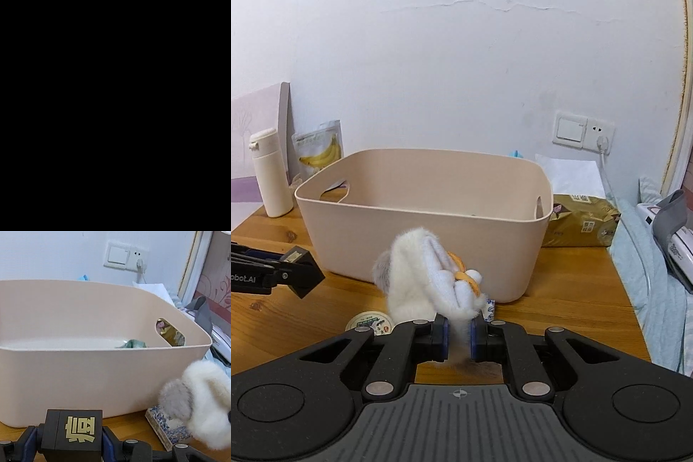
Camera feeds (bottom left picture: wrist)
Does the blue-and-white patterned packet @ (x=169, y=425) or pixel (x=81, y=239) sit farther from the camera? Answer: pixel (x=81, y=239)
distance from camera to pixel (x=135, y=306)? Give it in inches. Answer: 17.0
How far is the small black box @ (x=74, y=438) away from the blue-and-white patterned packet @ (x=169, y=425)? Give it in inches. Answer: 7.3
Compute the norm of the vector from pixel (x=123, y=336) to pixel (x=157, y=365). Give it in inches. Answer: 8.6
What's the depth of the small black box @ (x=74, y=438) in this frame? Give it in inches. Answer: 4.8
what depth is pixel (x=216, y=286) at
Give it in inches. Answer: 32.8
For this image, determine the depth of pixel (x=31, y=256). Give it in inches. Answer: 22.8
